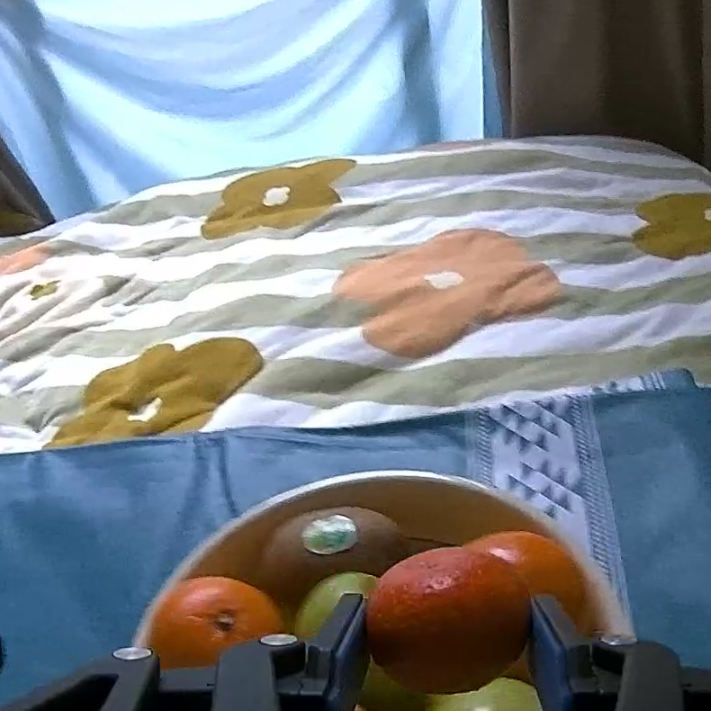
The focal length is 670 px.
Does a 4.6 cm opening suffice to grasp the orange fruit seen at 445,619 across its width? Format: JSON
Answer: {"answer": true}
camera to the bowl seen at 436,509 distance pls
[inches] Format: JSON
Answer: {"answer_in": 12.0}
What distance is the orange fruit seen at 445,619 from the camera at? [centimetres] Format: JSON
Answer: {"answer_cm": 11.8}
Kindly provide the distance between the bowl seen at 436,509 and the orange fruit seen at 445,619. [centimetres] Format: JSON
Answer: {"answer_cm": 18.6}
